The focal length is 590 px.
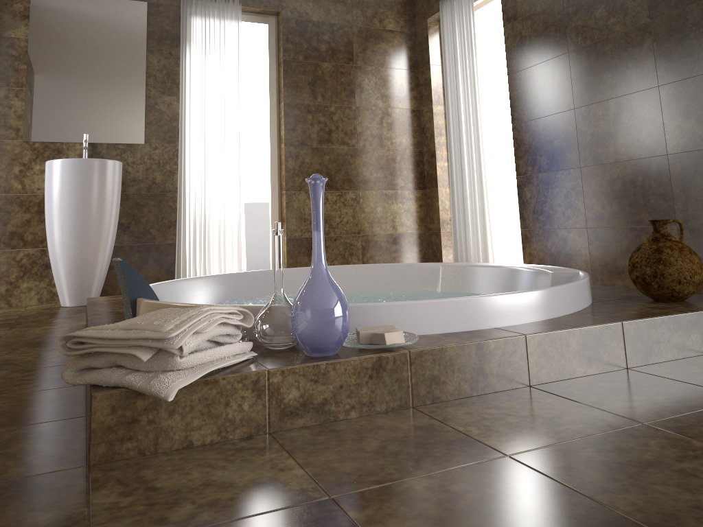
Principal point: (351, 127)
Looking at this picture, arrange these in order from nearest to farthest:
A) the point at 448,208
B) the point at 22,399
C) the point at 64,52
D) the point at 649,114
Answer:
the point at 22,399 < the point at 649,114 < the point at 64,52 < the point at 448,208

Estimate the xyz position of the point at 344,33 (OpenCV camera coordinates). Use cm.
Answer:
(-6, -81, 509)

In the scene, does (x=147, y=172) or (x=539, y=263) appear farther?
(x=147, y=172)

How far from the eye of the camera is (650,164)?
3.10 metres

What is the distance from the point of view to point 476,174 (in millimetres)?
4428

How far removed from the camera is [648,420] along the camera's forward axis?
1.19m

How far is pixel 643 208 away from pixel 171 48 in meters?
3.35

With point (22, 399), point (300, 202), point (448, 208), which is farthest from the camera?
point (448, 208)

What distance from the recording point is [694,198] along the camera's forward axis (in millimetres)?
2871

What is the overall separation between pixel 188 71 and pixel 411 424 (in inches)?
144

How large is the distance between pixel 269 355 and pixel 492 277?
169 cm

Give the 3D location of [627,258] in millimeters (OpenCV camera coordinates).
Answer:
(1496, 711, 3211)

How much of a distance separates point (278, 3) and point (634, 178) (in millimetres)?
3011

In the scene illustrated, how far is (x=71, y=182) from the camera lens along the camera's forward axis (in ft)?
12.0

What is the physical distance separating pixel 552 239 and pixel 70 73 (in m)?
3.43

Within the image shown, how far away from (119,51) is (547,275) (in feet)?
11.0

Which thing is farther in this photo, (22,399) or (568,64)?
(568,64)

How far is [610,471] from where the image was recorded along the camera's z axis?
0.96 metres

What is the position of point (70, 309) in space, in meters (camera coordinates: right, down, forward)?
(-1.67, 1.08, 3.52)

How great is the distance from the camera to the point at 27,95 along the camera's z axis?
4.01 metres

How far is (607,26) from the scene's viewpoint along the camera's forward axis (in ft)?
11.1

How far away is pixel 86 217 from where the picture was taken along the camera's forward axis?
143 inches

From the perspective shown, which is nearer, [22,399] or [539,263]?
[22,399]
